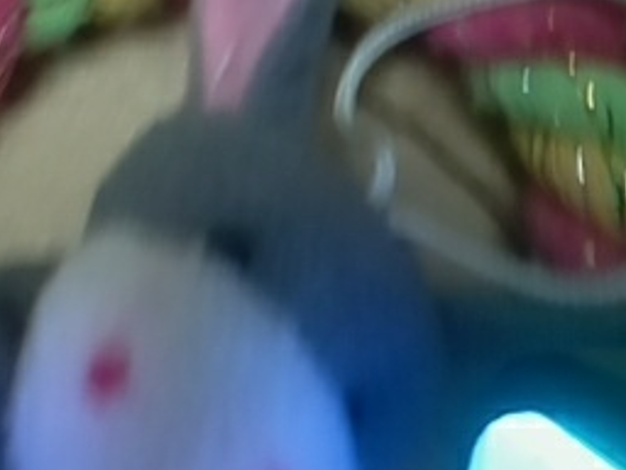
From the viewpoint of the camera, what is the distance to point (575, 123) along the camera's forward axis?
0.086 m

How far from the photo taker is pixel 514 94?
87 mm

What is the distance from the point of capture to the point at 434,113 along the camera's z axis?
101 millimetres

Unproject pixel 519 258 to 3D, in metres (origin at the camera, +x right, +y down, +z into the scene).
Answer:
(0.025, 0.003, 0.104)

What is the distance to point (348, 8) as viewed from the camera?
86mm

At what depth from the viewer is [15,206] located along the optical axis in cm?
9.4

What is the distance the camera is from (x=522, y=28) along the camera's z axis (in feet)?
0.274

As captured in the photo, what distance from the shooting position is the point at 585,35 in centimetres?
8.4

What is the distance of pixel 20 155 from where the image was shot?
0.093 metres

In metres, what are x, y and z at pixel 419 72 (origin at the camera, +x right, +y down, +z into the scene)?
(0.013, -0.019, 0.100)

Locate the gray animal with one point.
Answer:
(196,378)
